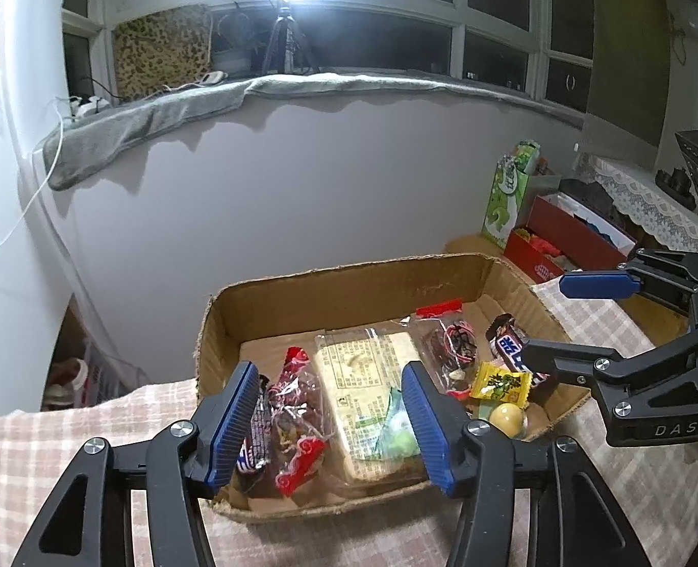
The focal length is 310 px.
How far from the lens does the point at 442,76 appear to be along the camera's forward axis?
1273mm

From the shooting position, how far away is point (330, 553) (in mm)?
142

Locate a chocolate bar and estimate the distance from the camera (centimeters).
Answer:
(507, 345), 23.4 centimeters

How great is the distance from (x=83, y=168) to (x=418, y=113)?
0.676 m

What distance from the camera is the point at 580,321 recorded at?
299 millimetres

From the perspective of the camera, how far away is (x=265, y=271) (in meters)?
0.681

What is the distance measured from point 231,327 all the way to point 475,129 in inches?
28.84

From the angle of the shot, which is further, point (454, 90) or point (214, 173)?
point (454, 90)

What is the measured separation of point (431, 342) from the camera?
0.785 ft

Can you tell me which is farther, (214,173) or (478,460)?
(214,173)

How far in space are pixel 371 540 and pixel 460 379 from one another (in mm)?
131

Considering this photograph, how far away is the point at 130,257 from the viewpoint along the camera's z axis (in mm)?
524

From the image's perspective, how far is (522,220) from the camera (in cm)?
78.4

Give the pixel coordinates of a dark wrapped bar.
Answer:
(254,431)

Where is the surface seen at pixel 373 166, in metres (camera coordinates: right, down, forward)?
(0.055, -0.248, 0.637)

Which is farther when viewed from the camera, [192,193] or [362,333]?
[192,193]

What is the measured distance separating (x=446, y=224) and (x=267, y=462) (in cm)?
78.7

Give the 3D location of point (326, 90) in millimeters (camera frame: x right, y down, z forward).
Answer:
(-36, -354, 496)

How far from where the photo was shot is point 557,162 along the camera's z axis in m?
0.876
